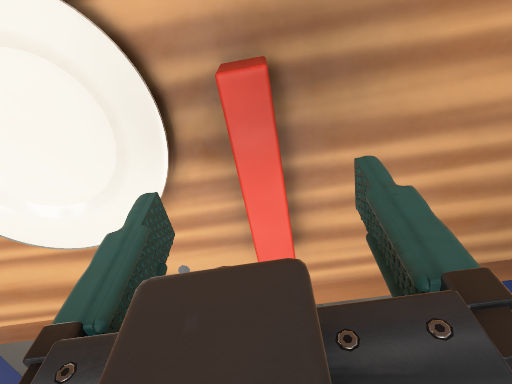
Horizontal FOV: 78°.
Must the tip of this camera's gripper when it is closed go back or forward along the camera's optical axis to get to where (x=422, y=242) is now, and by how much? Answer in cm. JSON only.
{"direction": "back", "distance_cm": 6.4}

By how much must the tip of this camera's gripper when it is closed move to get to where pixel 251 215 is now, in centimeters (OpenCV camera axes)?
(-0.4, 1.2, 5.3)

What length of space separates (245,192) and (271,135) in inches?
1.63

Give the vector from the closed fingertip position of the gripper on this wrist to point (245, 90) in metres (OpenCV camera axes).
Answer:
(-0.007, -0.057, 0.010)

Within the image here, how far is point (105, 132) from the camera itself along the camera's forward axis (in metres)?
0.204

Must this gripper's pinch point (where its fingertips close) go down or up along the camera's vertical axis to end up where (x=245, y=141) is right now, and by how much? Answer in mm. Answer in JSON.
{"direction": "up", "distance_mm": 33}

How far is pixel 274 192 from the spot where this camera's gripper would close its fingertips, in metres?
0.045

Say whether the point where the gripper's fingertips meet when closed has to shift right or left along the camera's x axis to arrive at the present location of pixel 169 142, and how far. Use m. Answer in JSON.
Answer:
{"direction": "left", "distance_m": 0.059}

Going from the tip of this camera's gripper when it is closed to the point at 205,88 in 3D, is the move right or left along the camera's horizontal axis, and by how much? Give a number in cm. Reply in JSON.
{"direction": "left", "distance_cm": 3.2}

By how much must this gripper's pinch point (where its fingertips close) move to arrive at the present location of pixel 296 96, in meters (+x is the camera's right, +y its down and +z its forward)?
(0.024, -0.063, 0.039)

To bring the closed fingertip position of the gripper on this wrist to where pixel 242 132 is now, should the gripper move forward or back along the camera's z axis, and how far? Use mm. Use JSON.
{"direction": "forward", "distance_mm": 22}

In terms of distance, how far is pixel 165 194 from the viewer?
23.5 cm

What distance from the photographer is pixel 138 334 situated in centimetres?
4.8

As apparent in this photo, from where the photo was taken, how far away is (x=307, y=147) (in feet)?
0.708

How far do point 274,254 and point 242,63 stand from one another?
0.428 ft

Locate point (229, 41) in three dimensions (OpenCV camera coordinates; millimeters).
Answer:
(-15, -86, 181)

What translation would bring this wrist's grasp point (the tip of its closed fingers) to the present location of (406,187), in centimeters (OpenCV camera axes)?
(5.5, -0.5, -4.0)

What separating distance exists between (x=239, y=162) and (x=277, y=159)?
0.023m

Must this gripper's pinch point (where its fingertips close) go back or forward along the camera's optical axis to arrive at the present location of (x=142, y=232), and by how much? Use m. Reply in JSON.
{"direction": "back", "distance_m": 0.030}

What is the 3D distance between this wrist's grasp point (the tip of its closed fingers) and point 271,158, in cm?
3.9
